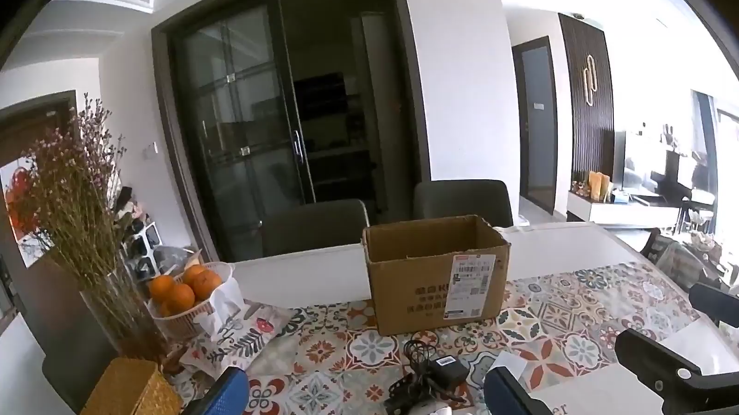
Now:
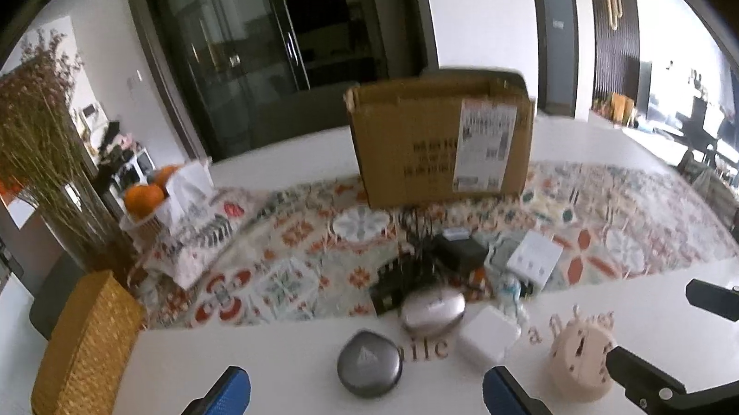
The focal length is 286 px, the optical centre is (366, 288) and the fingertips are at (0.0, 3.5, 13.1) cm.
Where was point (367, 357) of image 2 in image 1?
out of view
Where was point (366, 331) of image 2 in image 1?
out of view
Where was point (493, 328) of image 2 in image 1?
out of view
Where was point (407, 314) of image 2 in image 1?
out of view
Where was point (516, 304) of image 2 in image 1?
[489, 409]
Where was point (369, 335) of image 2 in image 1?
out of view
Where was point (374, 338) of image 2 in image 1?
out of view
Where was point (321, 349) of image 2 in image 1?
out of view
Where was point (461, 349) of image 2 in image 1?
out of view
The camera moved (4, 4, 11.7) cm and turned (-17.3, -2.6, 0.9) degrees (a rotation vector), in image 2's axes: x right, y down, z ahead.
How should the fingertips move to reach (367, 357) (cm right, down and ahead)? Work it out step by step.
Same point in image 1: out of view, so can't triangulate
Estimated depth: about 22.7 cm
Right of the camera = (x - centre x) * depth / focal length = (367 - 366) * 22.7 / 286 = 0.1 cm
Down from the camera = (y - centre y) * depth / focal length = (357 - 288) * 22.7 / 286 = 5.5 cm
From the fingertips = (right, down, depth) - fingertips = (0.1, 5.5, 22.7) - (0.0, 3.5, 13.1) = (0.1, 2.0, 9.6) cm
Between the fingers? no
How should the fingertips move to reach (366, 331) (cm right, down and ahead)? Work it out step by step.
Same point in image 1: out of view, so can't triangulate
Estimated depth: about 25.0 cm
Right of the camera = (x - centre x) * depth / focal length = (366 - 366) * 25.0 / 286 = 0.0 cm
Down from the camera = (y - centre y) * depth / focal length = (331 - 288) * 25.0 / 286 = 3.8 cm
From the fingertips = (right, down, depth) - fingertips = (0.0, 3.8, 25.0) - (0.0, 3.5, 13.1) = (0.0, 0.3, 11.9) cm
Between the fingers? no
